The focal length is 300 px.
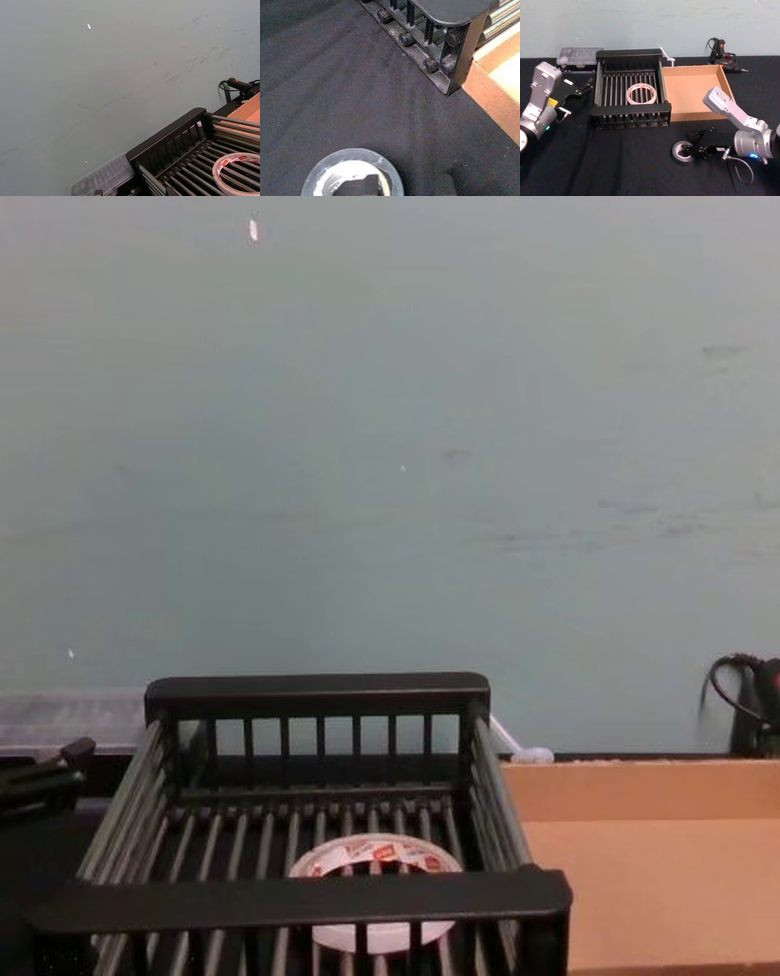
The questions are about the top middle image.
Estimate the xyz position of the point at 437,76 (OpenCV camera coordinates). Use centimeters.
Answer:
(3.7, -1.7, 22.8)

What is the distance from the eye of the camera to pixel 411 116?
0.217 m

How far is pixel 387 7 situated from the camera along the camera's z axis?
0.800ft

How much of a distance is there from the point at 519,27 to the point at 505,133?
7.5cm

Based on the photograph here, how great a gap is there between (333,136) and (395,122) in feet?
0.149

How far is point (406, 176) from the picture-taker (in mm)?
196

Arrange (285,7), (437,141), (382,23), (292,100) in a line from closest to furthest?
(437,141), (292,100), (382,23), (285,7)

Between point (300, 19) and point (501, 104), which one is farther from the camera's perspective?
point (300, 19)

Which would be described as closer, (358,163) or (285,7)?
(358,163)

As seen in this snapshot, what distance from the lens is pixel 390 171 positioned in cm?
17.9

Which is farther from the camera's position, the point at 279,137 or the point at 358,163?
the point at 279,137

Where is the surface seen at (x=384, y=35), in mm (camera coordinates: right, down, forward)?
(-4, -55, 256)

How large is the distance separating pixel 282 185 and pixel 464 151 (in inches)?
4.90

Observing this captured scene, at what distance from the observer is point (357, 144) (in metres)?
0.208

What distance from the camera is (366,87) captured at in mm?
231

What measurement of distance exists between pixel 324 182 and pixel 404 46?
0.123 metres

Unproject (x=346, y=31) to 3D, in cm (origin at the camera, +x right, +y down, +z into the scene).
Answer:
(-3.8, -5.9, 26.0)

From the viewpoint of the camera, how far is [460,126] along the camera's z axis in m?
0.212

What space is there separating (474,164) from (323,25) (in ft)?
0.571

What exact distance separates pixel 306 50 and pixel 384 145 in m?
0.108

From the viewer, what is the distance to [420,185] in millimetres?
193

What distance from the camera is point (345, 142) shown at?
0.687 ft

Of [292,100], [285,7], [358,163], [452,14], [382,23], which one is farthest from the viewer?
[285,7]
